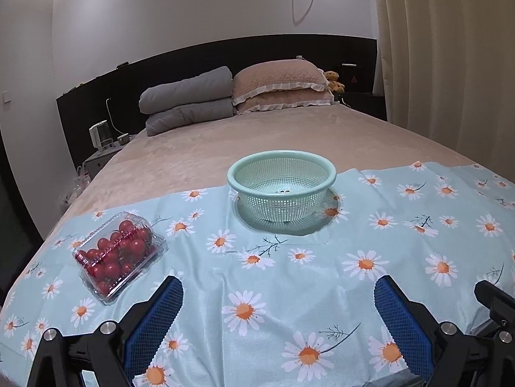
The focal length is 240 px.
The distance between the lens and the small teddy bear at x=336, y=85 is 1.73 m.
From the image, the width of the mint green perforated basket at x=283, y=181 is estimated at 0.17 m.
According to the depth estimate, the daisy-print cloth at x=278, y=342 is 0.25 m from the camera.
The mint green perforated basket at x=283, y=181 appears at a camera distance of 0.56 m.
